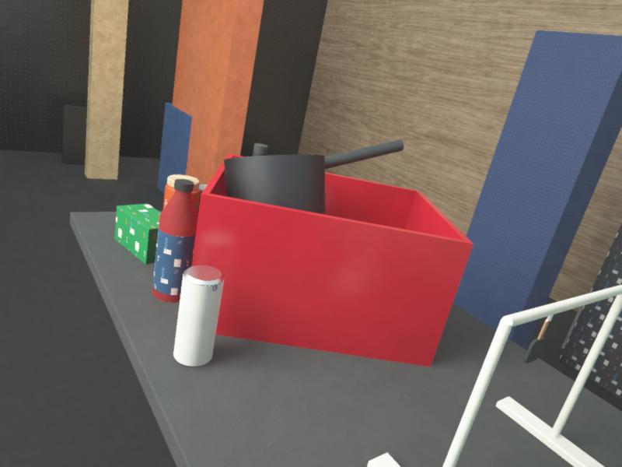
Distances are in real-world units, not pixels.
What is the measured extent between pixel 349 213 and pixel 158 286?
408 millimetres

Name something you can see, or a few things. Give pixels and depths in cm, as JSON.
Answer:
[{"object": "bottle", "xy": [175, 243], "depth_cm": 73.3}, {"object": "box", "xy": [138, 230], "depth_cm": 88.0}, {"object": "pot", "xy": [292, 176], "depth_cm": 70.1}, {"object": "key", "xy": [536, 345], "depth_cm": 45.8}]

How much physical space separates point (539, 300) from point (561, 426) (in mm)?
1274

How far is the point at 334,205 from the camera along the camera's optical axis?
37.38 inches

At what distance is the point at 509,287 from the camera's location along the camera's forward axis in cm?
175.7

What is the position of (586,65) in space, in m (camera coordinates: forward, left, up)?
(1.509, -0.908, 0.552)

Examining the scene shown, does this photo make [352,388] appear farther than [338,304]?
No

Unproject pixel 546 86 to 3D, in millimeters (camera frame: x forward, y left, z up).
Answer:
(1617, -831, 520)

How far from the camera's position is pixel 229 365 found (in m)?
0.649

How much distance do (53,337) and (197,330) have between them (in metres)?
1.331

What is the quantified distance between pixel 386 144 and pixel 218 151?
1951 millimetres

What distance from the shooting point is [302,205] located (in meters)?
0.714

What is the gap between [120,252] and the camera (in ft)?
2.961

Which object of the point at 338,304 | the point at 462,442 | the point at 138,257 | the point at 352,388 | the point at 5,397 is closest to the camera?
the point at 462,442

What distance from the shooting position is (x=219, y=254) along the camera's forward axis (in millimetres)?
665

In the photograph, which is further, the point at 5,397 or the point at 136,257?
the point at 5,397

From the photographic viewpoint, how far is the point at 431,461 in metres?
0.558

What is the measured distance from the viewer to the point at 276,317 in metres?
0.705
